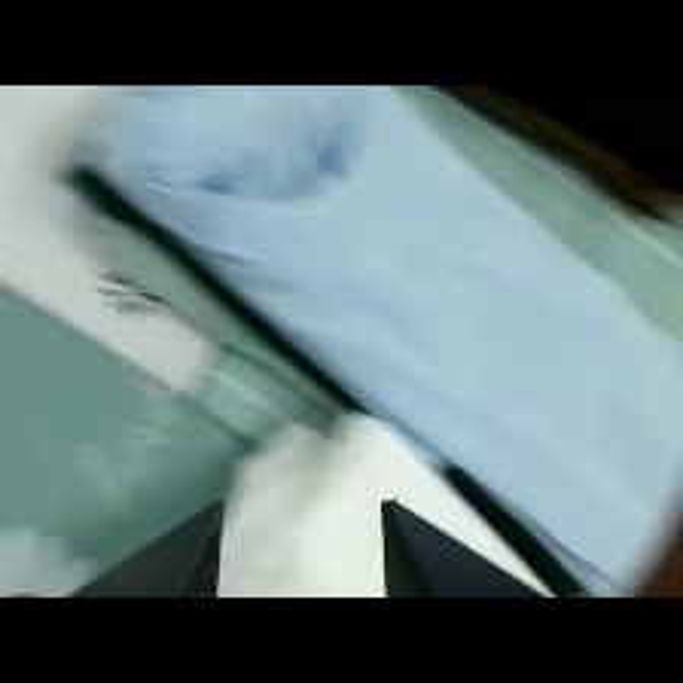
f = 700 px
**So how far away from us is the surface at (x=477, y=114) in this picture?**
50.5 cm.

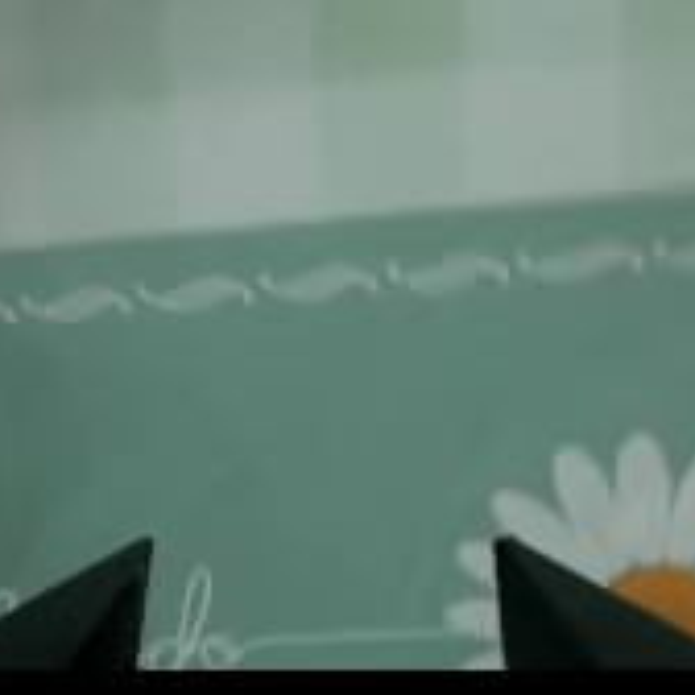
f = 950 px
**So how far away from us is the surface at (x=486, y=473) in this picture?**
27.6 cm.

